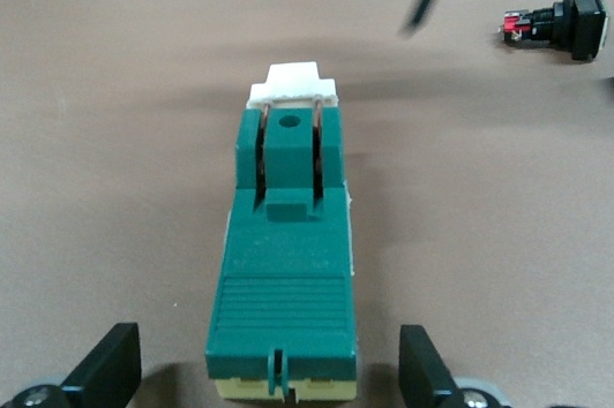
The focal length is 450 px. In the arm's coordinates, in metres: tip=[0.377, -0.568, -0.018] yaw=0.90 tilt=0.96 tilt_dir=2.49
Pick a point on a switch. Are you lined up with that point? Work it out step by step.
Switch: at (287, 259)
Going straight down, the gripper lands at: (268, 351)
Offset right in the image ~ 0.009 m
Offset up in the image ~ 0.011 m
Image right, in the arm's axes = (cos(yaw), sin(yaw)) = (cos(0.90), sin(0.90)) = (0.622, 0.783)
Image up, in the arm's axes = (-sin(yaw), cos(yaw)) = (-0.783, 0.622)
Move = offset right * image right + offset up * image up = 0.009 * (0.622, 0.783) + 0.011 * (-0.783, 0.622) = (-0.003, 0.014) m
Target = tip + move = (0.377, -0.568) + (-0.003, 0.014) = (0.374, -0.554) m
Length of the move = sqrt((-0.003)**2 + 0.014**2) = 0.014 m
Lined up (within 0.02 m)? 0.014 < 0.02, so yes
